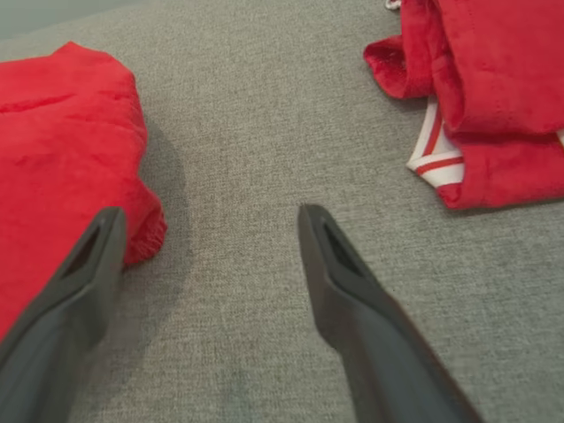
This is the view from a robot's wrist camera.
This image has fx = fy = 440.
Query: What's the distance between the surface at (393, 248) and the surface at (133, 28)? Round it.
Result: 26 cm
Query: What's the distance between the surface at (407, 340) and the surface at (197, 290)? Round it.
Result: 11 cm
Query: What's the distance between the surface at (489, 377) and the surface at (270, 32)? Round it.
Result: 21 cm
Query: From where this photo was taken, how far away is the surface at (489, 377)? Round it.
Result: 15 cm
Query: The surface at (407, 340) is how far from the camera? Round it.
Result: 8 cm
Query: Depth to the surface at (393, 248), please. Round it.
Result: 18 cm
